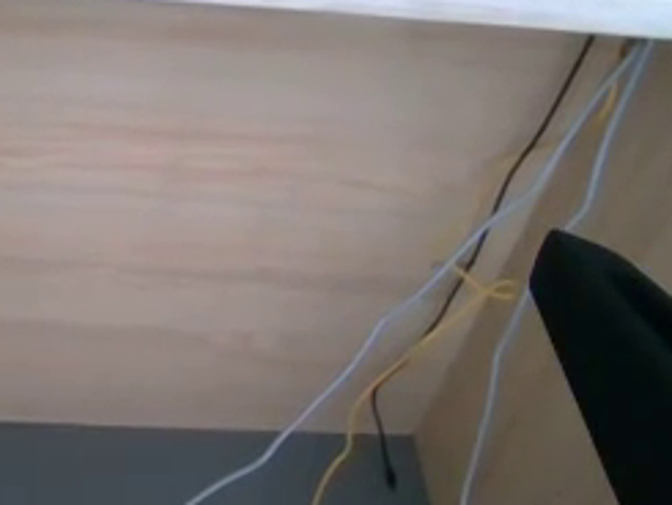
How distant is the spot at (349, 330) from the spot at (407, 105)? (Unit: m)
0.336 m
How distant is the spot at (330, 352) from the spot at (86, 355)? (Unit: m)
0.315 m
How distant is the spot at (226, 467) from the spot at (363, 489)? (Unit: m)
0.187 m
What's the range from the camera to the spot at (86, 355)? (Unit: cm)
113.9 cm
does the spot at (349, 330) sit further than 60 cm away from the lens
Yep
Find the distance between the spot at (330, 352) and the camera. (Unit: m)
1.220 m
